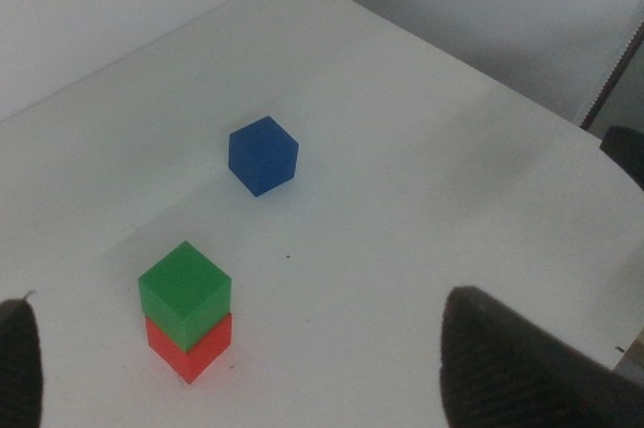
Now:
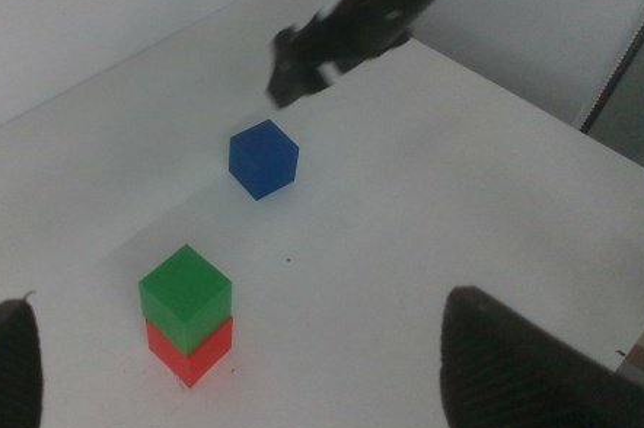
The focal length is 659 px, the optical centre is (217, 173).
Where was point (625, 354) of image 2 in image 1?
[624, 350]
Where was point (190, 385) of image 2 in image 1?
[189, 381]
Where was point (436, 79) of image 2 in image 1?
[436, 76]
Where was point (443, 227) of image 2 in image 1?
[443, 224]
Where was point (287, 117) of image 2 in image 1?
[287, 113]
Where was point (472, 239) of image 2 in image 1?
[472, 236]
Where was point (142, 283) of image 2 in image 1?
[141, 280]
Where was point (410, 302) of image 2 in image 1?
[409, 299]
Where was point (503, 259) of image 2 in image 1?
[502, 256]
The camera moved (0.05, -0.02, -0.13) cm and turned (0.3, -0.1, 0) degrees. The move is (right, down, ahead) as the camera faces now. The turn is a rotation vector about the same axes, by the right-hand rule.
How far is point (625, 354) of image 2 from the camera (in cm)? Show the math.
In image 1: (624, 350)
Lens distortion: small
Without the rotation = (624, 350) rotated by (-0.3, 0.1, 0) degrees = (626, 354)
Shift in x = 626 - 625 = 1 px, too small to triangulate
Depth: about 56.8 cm
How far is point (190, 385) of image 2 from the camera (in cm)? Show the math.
In image 1: (189, 381)
Lens distortion: small
Without the rotation = (189, 381) rotated by (-0.3, 0.1, 0) degrees = (190, 385)
Shift in x = 190 - 190 = 0 px, too small to triangulate
Depth: about 54.6 cm
